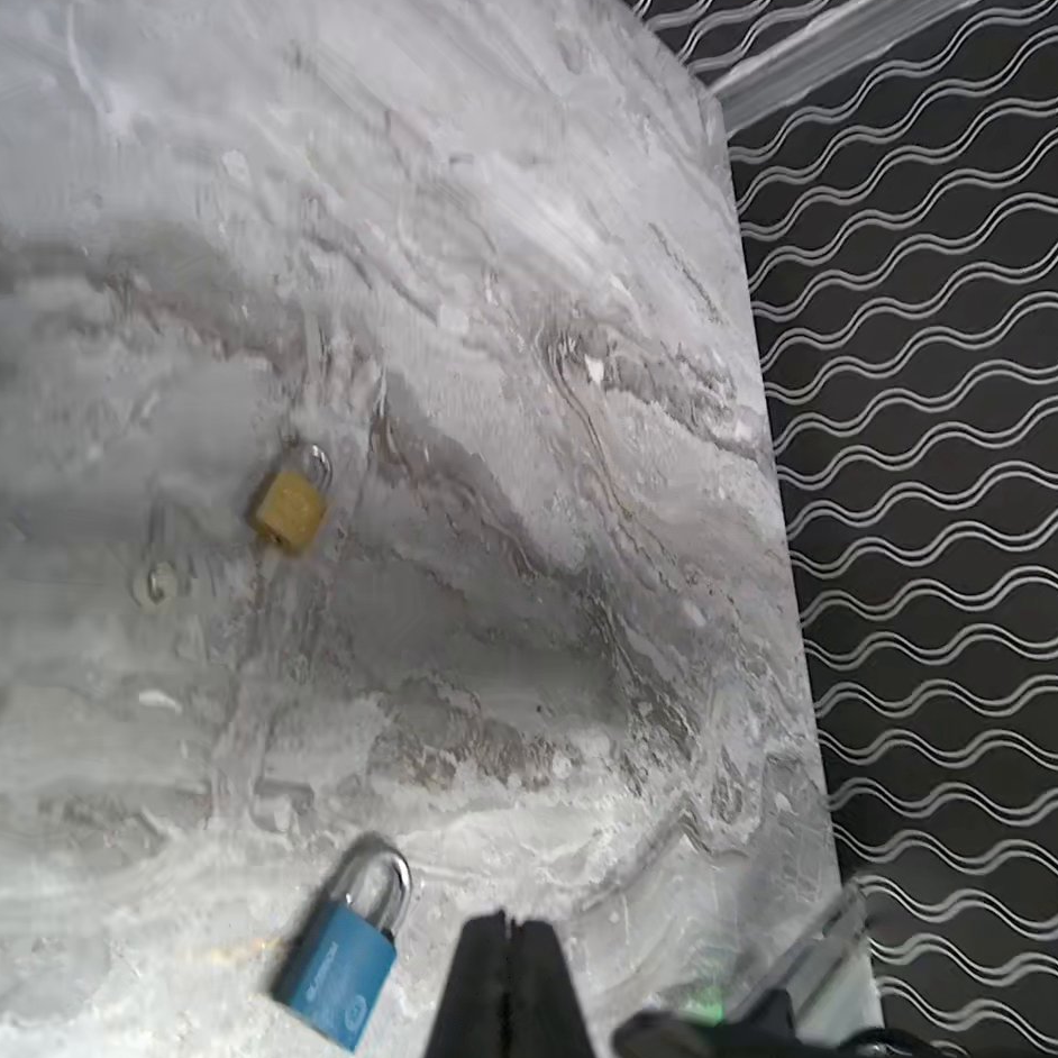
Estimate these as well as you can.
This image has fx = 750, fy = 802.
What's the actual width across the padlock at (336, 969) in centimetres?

Just about 3.6cm.

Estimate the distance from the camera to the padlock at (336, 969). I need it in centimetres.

26.7cm, roughly.

